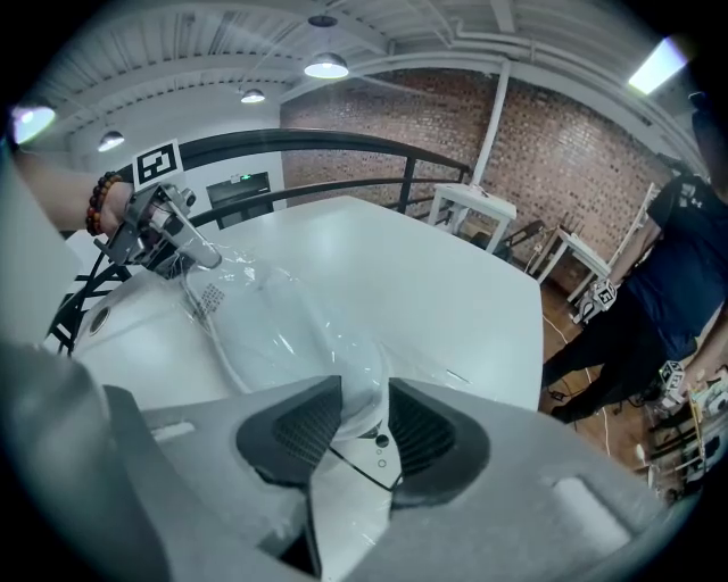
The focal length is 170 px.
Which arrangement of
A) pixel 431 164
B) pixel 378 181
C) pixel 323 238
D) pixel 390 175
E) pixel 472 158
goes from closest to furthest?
pixel 323 238, pixel 378 181, pixel 472 158, pixel 431 164, pixel 390 175

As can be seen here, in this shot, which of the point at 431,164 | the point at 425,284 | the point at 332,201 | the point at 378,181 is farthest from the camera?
the point at 431,164

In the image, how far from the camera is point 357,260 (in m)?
0.269

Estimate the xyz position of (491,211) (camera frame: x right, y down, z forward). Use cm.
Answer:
(82.6, -53.1, 90.5)

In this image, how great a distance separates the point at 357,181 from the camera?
2.609ft

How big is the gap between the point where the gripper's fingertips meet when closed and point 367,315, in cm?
9.1

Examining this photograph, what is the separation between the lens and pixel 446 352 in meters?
0.162

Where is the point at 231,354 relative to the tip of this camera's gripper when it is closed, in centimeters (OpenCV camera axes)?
(-12.5, 0.7, 3.3)

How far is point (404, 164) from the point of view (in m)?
2.369

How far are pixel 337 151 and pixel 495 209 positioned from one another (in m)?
3.461

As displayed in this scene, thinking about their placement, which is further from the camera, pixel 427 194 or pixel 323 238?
pixel 427 194

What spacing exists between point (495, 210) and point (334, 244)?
45.61 inches

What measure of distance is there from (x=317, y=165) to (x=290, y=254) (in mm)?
4470

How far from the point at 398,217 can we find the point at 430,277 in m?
0.246

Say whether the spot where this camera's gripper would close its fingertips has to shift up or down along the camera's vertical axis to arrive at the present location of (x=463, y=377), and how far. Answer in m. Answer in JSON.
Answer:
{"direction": "down", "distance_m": 0.029}

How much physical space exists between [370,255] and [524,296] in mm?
286

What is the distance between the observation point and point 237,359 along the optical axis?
5.43 inches

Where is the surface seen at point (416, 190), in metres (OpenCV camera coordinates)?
(0.844, -1.678, 2.484)

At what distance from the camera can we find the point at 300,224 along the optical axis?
354 millimetres

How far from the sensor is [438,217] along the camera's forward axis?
2.079m

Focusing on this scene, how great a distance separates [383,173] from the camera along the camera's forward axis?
2.672 m

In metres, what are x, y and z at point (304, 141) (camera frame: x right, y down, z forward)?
(-0.217, -0.544, 0.476)

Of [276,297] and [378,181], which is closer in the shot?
[276,297]

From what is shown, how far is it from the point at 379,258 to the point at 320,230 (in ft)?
0.495

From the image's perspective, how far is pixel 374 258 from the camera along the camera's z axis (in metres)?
0.277

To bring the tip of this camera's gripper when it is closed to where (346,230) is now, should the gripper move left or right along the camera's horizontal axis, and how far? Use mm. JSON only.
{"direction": "left", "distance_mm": 32}

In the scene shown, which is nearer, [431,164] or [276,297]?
[276,297]
